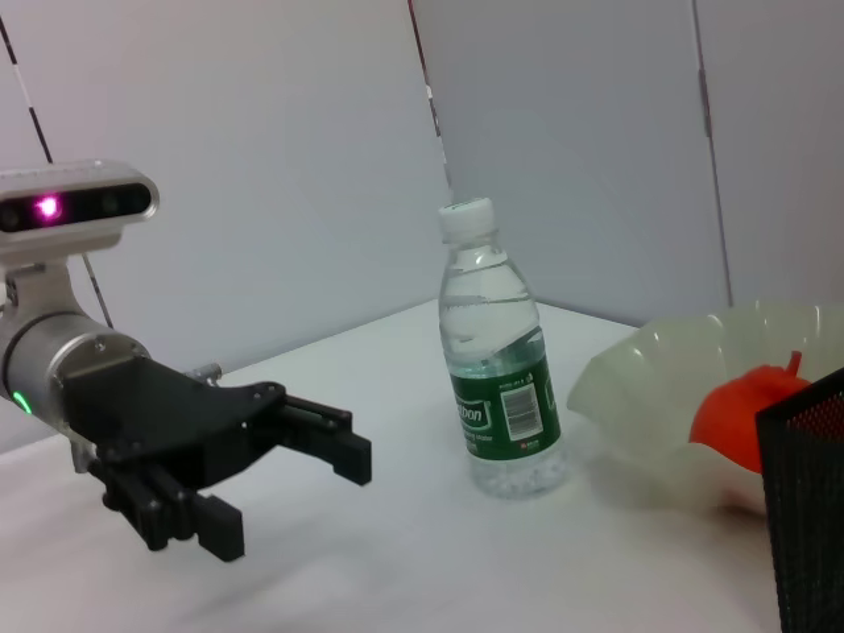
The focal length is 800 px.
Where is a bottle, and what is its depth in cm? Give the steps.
Location: (504, 383)
Endpoints: (462, 203), (527, 496)
Size in pixels = √((527 − 462)² + (496 − 203)²) = 300 px
True size ≈ 17.7 cm
Depth = focal length × true size / size in pixels = 800 × 17.7 / 300 = 47.2 cm
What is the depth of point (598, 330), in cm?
73.3
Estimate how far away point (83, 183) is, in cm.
39.6
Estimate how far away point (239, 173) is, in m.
0.834
